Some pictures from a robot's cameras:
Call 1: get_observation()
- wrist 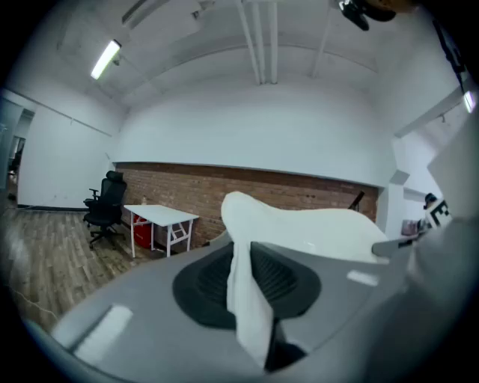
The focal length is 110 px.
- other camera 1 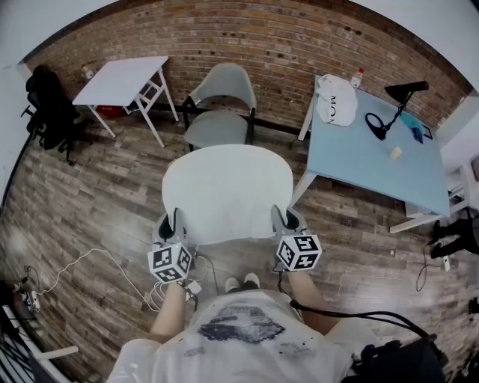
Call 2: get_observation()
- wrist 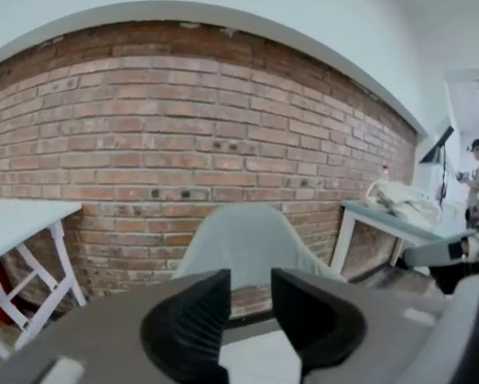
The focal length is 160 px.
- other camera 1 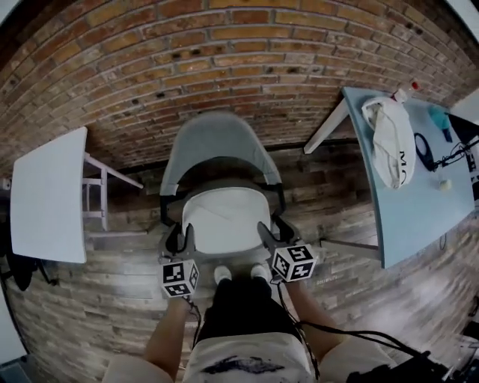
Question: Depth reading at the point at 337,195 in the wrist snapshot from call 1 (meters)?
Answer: 1.1

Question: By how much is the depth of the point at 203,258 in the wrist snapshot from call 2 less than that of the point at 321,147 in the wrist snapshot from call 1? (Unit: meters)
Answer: 0.7

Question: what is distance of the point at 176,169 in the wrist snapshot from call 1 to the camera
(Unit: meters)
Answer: 1.6

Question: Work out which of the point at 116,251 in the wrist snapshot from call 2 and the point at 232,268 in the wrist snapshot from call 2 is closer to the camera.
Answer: point at 232,268 in the wrist snapshot from call 2

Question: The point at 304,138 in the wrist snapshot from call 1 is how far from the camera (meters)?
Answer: 1.1

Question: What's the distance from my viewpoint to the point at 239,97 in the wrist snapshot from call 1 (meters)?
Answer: 1.3

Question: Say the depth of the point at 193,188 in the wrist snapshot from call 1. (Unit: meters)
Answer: 1.5

